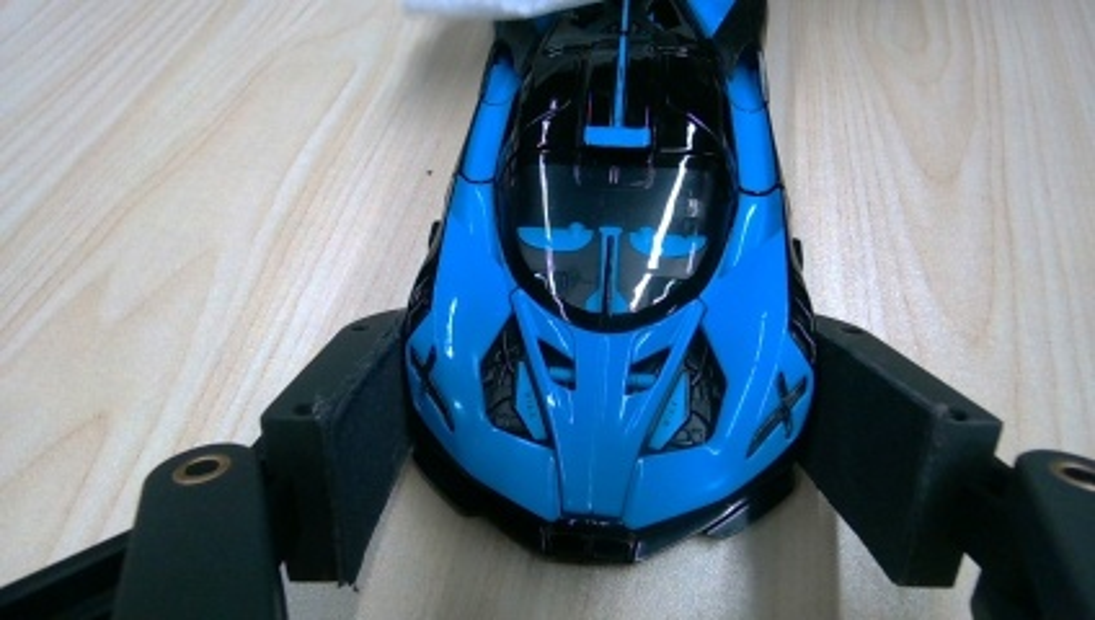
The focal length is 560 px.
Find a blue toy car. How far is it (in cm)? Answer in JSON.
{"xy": [610, 326], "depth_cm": 8.2}
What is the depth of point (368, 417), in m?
0.072
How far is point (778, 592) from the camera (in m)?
0.091
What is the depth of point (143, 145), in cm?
15.4
